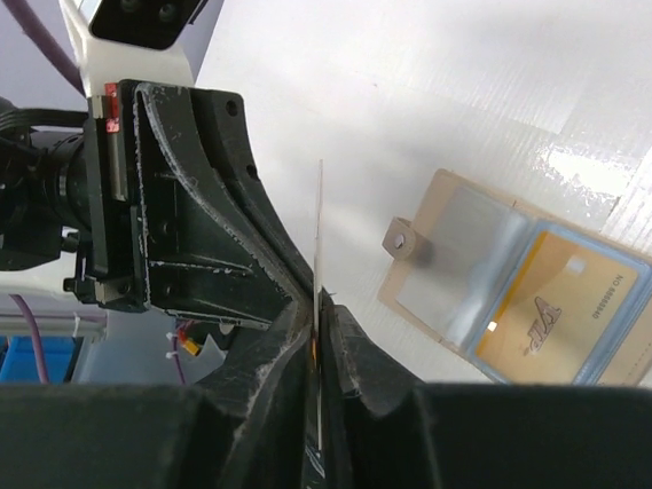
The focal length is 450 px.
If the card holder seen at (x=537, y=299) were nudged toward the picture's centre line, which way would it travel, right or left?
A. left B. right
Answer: A
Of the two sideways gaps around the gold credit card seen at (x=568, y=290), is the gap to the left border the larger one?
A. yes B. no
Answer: A
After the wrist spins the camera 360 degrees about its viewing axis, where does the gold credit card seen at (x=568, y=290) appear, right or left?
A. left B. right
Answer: B
